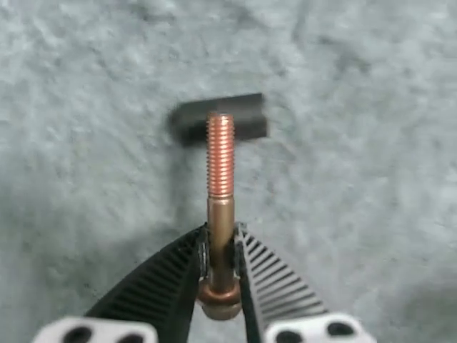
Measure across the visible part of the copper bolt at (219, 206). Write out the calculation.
Real span ≈ 7.8 cm
Edge pixels: (219, 113), (219, 319)
Apparent span = 319 - 113 = 206 px
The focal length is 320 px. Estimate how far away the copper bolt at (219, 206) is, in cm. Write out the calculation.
Distance = focal length · real span / apparent span = 320 · 7.8 / 206 = 12.1 cm
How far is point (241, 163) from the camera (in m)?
0.147
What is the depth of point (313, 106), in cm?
13.6
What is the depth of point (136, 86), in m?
0.135
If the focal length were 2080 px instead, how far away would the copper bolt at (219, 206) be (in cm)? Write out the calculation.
Distance = focal length · real span / apparent span = 2080 · 7.8 / 206 = 78.8 cm
